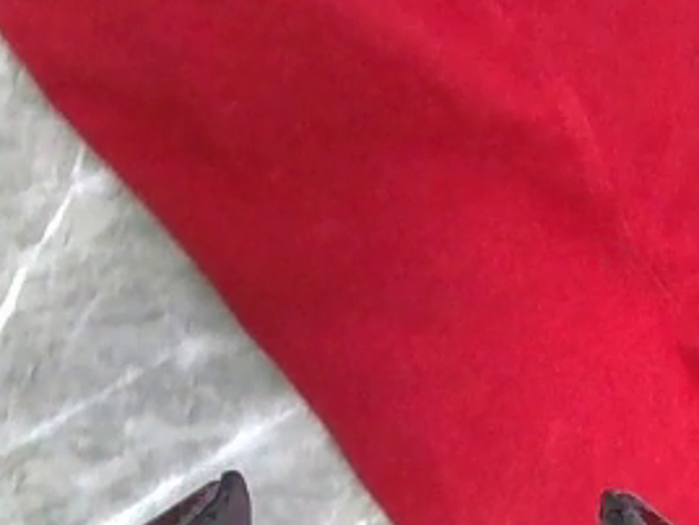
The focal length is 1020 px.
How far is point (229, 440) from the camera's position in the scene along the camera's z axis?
0.25 m

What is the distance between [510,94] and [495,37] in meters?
0.01

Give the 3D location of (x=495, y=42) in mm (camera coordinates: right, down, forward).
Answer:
(36, -53, 253)

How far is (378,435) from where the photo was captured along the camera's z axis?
0.860 feet

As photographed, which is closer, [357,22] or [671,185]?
[357,22]

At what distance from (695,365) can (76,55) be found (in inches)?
7.93

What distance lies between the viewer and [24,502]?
23.0 centimetres

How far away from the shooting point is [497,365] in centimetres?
27.3

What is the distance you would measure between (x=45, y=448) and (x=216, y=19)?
0.329 feet

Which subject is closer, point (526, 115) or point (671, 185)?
point (526, 115)

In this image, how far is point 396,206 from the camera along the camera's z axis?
24.9 centimetres

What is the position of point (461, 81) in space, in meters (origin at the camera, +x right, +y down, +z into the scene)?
(0.027, -0.043, 0.249)

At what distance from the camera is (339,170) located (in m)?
0.24

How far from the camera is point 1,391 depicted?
8.84 inches

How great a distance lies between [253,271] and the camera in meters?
0.24

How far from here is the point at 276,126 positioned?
0.23 m

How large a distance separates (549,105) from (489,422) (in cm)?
8.6

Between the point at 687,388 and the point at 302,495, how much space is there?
0.13 m

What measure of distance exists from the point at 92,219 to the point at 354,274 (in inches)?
2.39

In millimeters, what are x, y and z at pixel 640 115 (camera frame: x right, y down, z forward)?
(79, -39, 274)
